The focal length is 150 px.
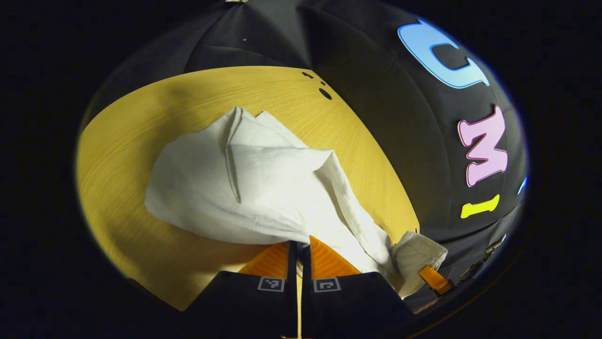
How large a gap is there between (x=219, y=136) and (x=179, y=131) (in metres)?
0.048

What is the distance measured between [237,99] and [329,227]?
238 mm

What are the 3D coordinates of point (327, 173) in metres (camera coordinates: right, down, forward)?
(0.039, 0.002, 0.212)

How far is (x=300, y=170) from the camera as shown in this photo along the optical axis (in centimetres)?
17.5

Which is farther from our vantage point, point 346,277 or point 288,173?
point 288,173

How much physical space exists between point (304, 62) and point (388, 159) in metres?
0.535

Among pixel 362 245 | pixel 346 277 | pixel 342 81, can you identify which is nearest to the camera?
pixel 346 277

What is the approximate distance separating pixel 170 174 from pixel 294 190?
0.129 m

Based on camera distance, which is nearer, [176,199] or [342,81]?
[176,199]

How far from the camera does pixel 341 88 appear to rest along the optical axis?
0.443 metres

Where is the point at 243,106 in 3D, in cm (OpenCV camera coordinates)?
(-8.1, -10.6, 18.3)

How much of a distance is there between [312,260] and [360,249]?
0.138m

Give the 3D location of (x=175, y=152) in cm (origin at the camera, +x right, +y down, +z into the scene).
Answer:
(-11.3, -2.0, 10.0)

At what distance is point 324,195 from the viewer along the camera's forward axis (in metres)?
0.196

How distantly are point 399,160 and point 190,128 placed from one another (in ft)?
2.047

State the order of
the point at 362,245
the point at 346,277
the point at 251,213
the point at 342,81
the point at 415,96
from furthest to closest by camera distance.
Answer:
the point at 342,81
the point at 415,96
the point at 362,245
the point at 251,213
the point at 346,277

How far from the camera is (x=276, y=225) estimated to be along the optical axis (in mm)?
130

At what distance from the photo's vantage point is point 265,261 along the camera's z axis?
8.8 centimetres

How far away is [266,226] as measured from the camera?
0.125m

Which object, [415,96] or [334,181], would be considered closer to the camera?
[334,181]

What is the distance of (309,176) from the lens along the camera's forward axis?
194 mm

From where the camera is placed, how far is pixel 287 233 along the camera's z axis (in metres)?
0.126

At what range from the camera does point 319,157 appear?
0.199 metres
